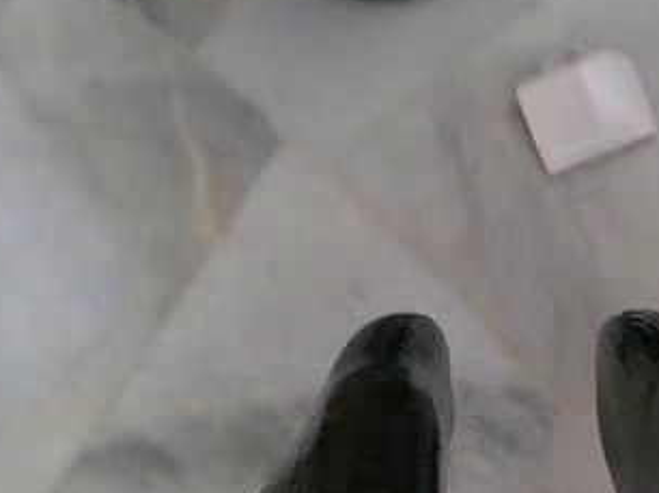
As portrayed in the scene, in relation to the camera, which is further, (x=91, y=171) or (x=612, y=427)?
(x=91, y=171)

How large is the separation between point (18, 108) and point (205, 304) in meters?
0.273

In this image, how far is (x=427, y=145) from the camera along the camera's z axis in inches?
30.69

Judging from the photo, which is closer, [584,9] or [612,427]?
[612,427]

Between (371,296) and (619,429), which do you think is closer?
(619,429)

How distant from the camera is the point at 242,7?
861 mm

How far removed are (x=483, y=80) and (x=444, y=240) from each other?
158 mm

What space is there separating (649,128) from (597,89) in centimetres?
5.7

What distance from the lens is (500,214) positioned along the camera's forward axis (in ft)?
2.461

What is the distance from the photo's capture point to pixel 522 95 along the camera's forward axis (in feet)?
2.556

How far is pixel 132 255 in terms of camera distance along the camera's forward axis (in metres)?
0.781

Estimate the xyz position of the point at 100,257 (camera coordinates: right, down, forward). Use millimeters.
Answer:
(-197, 11, 785)

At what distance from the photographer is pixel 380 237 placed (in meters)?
0.756

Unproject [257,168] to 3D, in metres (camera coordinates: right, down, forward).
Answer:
(-0.062, -0.068, 0.794)

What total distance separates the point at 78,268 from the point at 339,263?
22.7 centimetres

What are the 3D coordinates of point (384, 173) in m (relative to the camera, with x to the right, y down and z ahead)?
(0.049, -0.063, 0.775)

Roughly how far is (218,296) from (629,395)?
2.247 feet

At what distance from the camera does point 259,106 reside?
0.816 m

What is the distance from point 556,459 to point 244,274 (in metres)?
0.303

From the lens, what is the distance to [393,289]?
73.9 centimetres

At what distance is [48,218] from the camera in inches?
31.75
